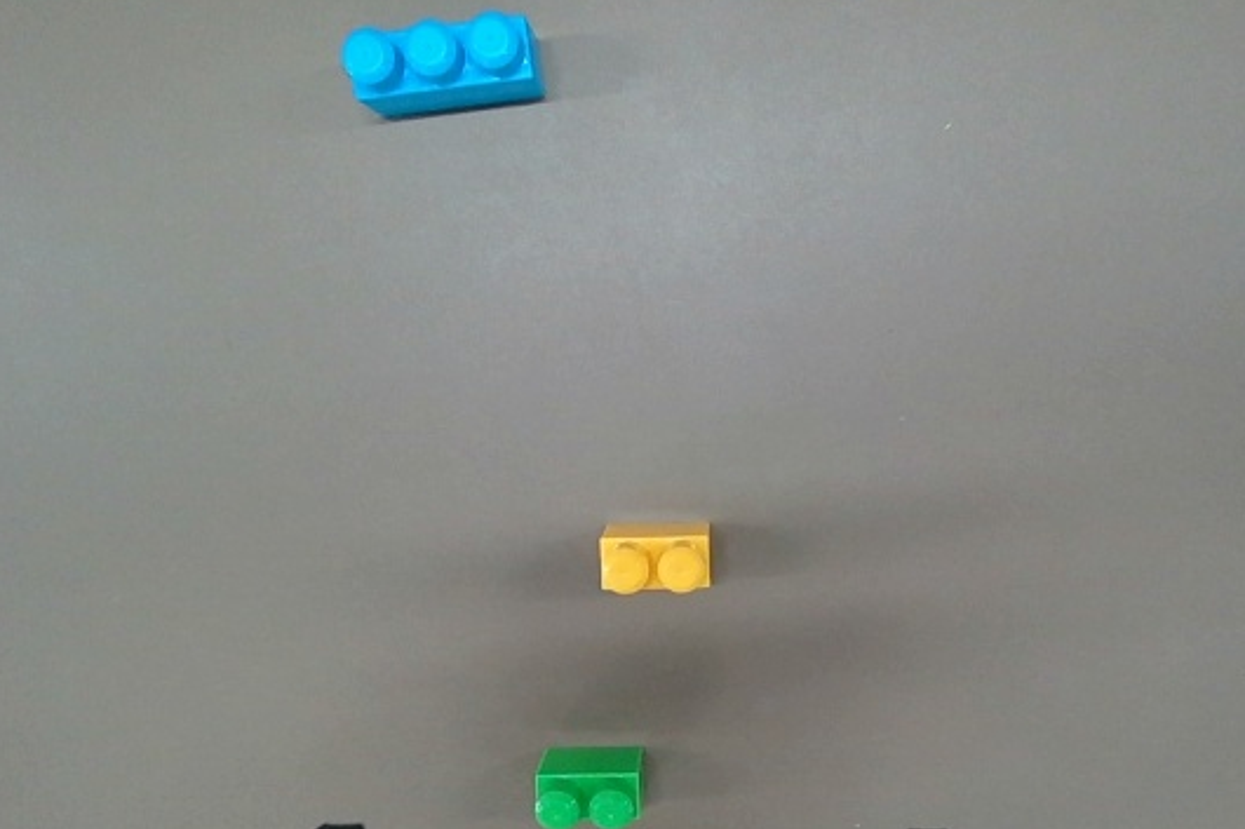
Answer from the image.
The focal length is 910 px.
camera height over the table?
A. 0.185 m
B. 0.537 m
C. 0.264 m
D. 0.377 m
B. 0.537 m
